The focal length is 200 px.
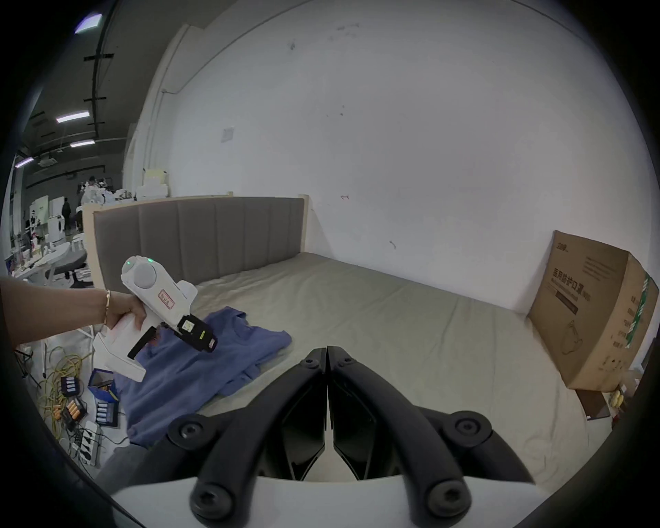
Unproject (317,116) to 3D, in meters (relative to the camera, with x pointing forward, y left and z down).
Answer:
(1.064, 0.087, -0.988)

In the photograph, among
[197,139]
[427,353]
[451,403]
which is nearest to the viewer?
[451,403]

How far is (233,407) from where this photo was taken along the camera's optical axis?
10.93 inches

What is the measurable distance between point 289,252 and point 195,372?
0.931m

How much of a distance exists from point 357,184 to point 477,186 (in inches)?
26.41

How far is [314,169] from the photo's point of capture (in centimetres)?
117.8

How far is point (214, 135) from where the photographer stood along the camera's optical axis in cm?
163.3

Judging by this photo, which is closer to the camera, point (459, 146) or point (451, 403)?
point (451, 403)

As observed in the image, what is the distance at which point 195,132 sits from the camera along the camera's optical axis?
6.045 feet

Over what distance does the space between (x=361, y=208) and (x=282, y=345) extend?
88.2 cm

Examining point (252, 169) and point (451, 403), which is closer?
point (451, 403)

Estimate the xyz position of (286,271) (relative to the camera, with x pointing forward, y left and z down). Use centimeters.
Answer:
(95.2, 21.8, 3.5)

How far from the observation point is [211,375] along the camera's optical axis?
1.052ft

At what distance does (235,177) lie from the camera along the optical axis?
5.157 feet

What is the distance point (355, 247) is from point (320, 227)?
0.276m

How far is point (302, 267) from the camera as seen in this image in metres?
1.020

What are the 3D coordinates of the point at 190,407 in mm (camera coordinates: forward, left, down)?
(240, 266, 272)

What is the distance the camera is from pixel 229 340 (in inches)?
17.45

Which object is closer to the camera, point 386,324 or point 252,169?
point 386,324

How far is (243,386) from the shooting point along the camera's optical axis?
1.081ft

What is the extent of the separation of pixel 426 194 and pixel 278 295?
0.860 meters

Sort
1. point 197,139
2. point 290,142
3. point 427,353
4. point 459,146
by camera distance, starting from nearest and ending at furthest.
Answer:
point 427,353
point 459,146
point 290,142
point 197,139

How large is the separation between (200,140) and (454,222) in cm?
283.0
